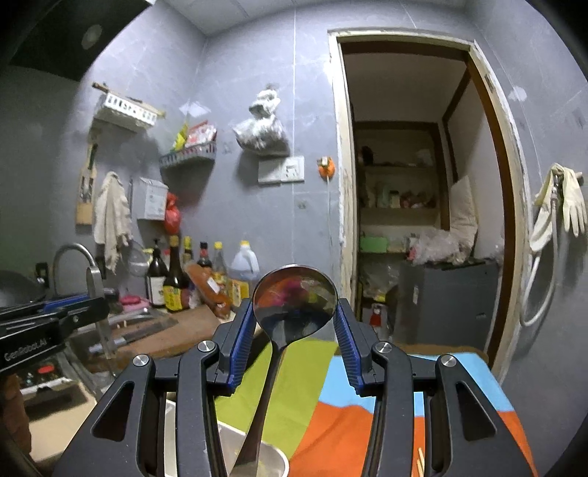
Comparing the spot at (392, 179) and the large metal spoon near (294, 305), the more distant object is the spot at (392, 179).
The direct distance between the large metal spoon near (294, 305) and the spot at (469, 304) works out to 1217 millimeters.
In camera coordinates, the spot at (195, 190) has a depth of 897 millimeters.
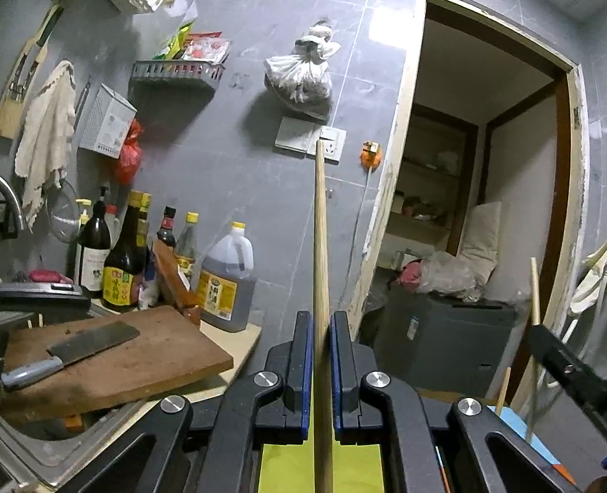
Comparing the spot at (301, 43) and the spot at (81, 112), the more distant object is the spot at (301, 43).
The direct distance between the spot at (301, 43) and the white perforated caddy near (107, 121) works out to 517 millimeters.
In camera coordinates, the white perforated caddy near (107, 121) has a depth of 561 millimeters.
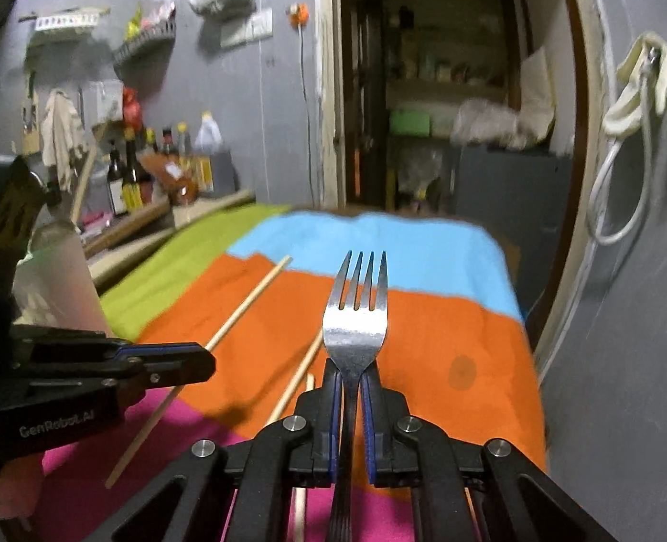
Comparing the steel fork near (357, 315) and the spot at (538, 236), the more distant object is the spot at (538, 236).
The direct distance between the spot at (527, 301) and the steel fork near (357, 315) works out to 1238 millimeters.
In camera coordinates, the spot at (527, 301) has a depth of 1047 millimeters.
